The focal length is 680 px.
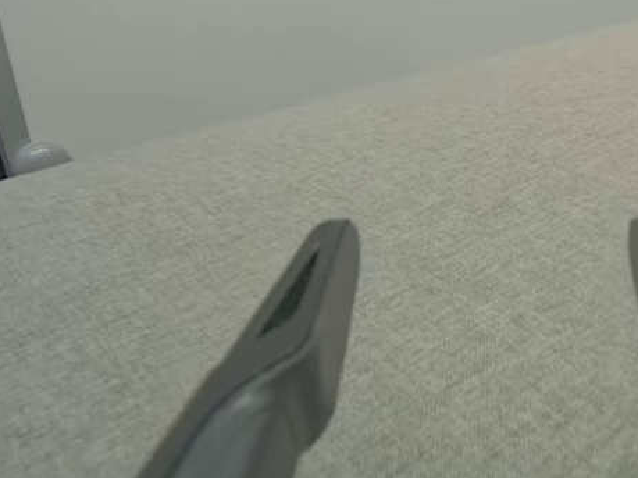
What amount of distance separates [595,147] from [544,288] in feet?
0.357

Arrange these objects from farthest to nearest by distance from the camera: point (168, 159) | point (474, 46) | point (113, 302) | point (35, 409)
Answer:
point (474, 46) > point (168, 159) > point (113, 302) > point (35, 409)

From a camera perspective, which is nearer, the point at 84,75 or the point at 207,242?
the point at 207,242

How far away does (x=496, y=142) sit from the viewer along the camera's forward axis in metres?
0.275

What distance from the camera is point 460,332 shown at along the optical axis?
17.2 cm

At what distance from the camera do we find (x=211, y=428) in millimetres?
74

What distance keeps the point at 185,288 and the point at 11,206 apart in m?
0.094

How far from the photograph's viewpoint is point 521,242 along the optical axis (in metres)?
0.205

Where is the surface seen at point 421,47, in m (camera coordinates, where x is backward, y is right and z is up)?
(-0.733, 0.109, 0.209)

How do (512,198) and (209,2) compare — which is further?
(209,2)

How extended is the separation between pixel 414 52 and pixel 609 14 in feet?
1.125

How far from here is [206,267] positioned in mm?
209

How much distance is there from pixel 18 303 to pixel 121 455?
0.069 m

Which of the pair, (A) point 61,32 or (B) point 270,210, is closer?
(B) point 270,210

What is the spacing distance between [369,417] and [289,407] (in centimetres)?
7.6

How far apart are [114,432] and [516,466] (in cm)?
8.3

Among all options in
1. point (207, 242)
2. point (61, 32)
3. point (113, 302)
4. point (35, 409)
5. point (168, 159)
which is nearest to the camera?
point (35, 409)

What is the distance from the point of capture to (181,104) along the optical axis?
2.072 feet

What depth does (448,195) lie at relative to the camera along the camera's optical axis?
235 mm

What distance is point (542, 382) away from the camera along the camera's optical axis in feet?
0.502

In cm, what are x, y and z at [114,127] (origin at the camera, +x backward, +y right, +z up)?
(-61.1, -16.1, 9.3)

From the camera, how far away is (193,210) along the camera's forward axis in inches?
9.55

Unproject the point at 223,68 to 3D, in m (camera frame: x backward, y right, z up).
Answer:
(-0.633, -0.081, 0.150)
